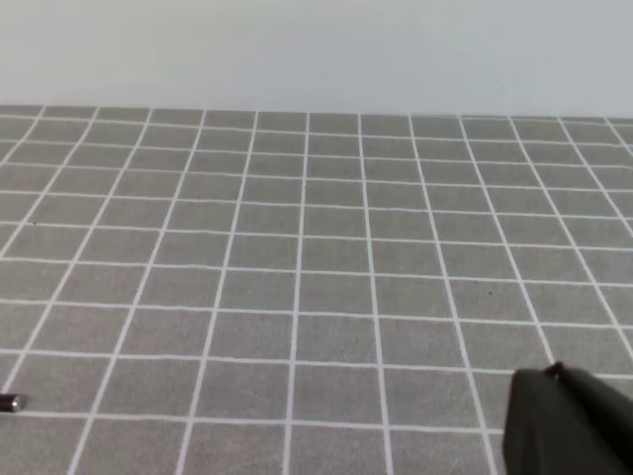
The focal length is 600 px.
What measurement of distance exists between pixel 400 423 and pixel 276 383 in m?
0.065

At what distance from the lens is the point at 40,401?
293 mm

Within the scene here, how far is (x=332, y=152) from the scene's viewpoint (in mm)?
528

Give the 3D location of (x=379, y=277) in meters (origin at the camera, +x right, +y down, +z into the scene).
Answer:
(0.047, 0.014, 0.389)

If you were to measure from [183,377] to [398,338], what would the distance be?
121 mm

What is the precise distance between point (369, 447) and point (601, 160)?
0.406m

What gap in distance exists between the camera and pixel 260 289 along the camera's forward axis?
371 mm

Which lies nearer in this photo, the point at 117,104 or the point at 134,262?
the point at 134,262

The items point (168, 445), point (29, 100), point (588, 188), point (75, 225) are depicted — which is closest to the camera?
point (168, 445)

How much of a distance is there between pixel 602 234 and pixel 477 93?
0.205 meters

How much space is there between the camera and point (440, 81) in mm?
580

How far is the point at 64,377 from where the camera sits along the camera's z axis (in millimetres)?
305

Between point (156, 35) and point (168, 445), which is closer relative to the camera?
point (168, 445)

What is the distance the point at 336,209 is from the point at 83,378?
223mm

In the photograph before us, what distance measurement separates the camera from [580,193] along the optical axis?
0.502 meters

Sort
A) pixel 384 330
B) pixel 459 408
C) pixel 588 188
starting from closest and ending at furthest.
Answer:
pixel 459 408
pixel 384 330
pixel 588 188

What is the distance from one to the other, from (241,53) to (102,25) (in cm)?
12.3

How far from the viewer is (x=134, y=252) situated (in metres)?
0.391

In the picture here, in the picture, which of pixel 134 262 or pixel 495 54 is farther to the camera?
pixel 495 54

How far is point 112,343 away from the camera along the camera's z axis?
0.326 m

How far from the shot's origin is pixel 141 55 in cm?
54.9

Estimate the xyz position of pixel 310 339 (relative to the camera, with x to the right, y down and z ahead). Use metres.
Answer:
(0.002, 0.047, 0.338)

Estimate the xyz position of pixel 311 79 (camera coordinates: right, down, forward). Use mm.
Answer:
(4, -166, 571)
